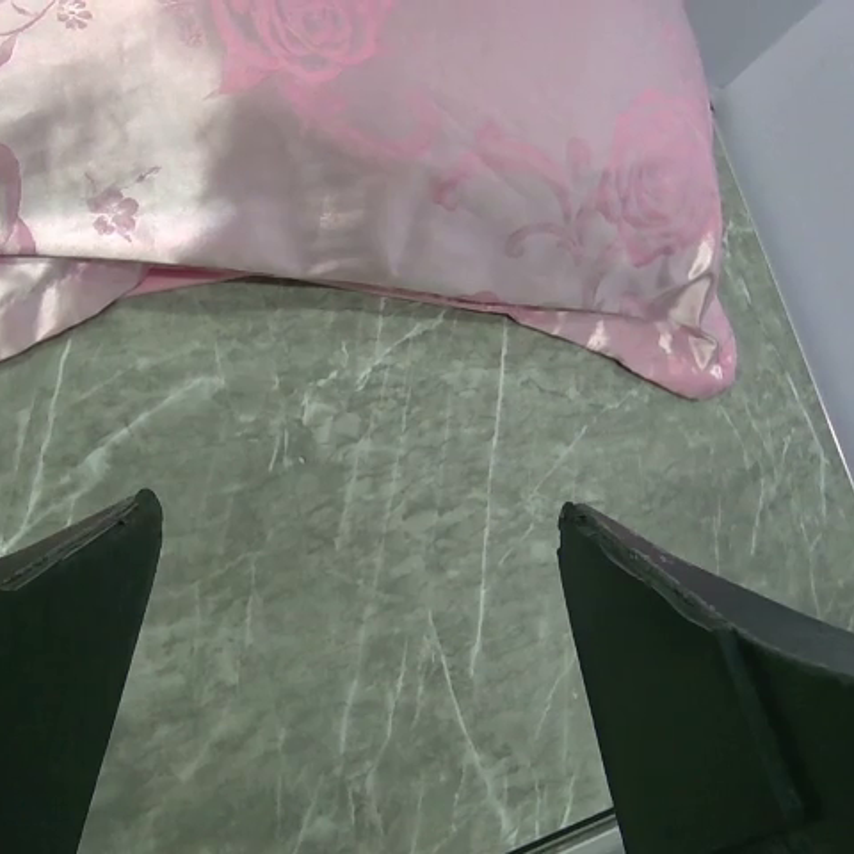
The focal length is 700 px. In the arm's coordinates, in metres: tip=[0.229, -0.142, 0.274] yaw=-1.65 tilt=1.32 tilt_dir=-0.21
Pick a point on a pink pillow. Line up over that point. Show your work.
Pink pillow: at (491, 155)
Spot straight below the gripper: (144, 637)
Gap right in the image ≈ 0.144 m
Gap up in the image ≈ 0.285 m
Image right, in the arm's axes = (cos(yaw), sin(yaw)) = (cos(-1.65), sin(-1.65)) = (-0.079, -0.997)
Image up, in the arm's axes = (-sin(yaw), cos(yaw)) = (0.997, -0.079)
Move = gap right × image right + gap up × image up = 0.144 × (-0.079, -0.997) + 0.285 × (0.997, -0.079) = (0.273, -0.166) m
Goal = tip + move = (0.229, -0.142) + (0.273, -0.166) = (0.502, -0.308) m
Distance to move = √(0.273² + (-0.166)²) = 0.320 m
Lined up before moving (within 0.02 m)? 0.320 ≥ 0.02, so no
